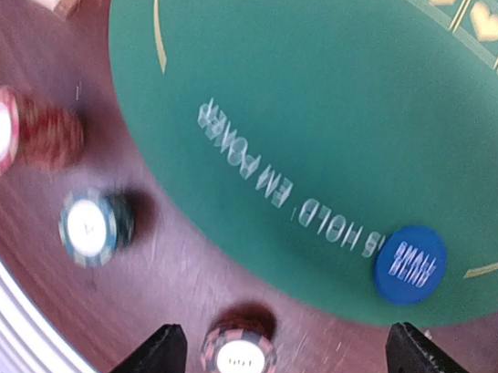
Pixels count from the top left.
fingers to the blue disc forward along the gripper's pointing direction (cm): 7
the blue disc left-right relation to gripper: right
